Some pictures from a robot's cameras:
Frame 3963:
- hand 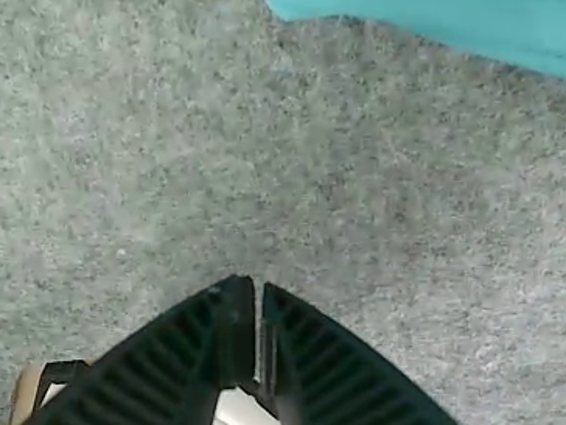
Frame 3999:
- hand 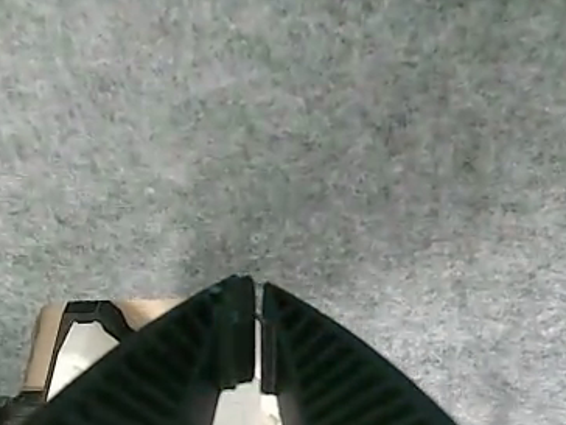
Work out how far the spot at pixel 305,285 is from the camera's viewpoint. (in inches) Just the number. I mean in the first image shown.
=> 9.0
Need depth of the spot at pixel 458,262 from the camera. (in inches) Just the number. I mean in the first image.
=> 8.7
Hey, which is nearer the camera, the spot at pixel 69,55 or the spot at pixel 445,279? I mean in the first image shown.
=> spot at pixel 69,55
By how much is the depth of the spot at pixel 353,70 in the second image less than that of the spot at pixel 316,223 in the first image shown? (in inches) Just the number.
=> 1.8
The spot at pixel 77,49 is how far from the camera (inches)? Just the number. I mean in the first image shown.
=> 7.6
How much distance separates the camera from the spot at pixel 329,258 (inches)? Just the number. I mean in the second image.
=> 8.3
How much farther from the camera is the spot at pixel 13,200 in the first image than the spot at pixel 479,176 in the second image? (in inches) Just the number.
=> 1.4
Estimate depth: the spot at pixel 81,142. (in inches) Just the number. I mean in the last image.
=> 7.7
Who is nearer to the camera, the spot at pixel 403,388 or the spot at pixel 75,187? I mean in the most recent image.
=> spot at pixel 403,388
